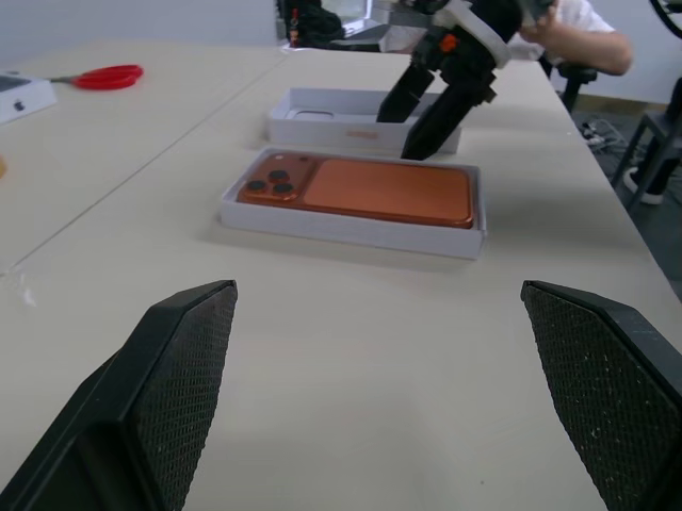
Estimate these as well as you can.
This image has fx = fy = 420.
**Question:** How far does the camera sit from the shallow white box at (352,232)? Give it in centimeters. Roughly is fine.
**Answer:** Approx. 26 centimeters.

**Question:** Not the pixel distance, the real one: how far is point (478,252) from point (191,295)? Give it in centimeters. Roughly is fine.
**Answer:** Approx. 20 centimeters.

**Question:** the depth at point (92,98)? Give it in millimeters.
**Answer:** Approx. 495 millimeters.

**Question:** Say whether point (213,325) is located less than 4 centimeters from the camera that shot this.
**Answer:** No.

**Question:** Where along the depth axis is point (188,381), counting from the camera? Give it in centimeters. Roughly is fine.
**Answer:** Approx. 7 centimeters.

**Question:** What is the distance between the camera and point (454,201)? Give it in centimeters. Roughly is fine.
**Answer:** Approx. 27 centimeters.

